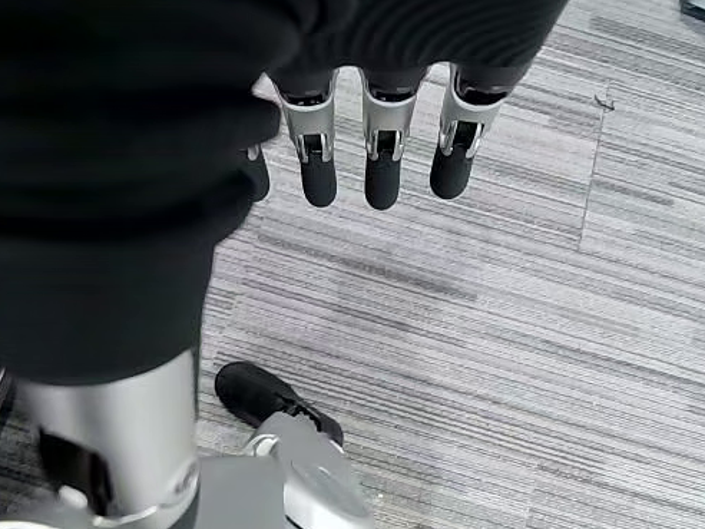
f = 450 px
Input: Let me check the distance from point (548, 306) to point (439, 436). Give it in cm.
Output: 23.5 cm
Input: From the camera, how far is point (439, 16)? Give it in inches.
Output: 3.0 in
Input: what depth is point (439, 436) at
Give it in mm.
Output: 568 mm
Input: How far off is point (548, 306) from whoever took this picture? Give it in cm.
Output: 62.4 cm
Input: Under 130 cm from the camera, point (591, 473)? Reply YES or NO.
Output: YES
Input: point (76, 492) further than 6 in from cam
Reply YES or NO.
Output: NO
